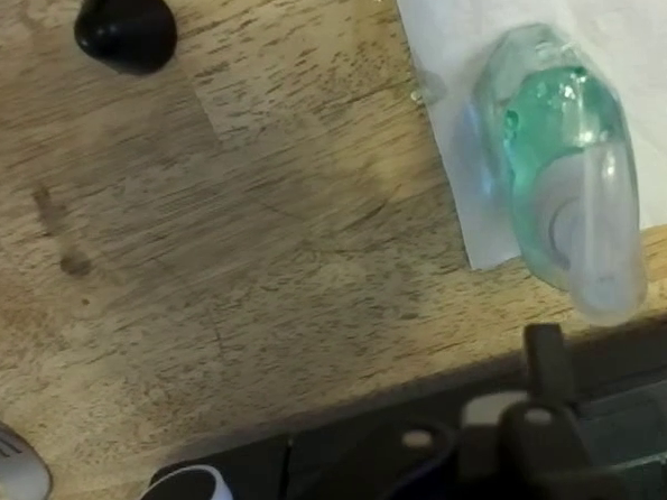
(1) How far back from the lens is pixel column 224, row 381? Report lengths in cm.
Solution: It's about 41.4cm away.
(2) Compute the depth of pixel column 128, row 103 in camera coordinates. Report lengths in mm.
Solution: Close to 365mm.
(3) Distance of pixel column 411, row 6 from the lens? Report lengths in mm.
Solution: Somewhere near 329mm.
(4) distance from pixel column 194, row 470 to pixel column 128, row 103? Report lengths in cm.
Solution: About 15.8cm.
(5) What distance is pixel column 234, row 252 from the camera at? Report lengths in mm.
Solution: Pixel column 234, row 252 sits about 385mm away.
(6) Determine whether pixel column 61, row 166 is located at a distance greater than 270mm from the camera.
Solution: yes
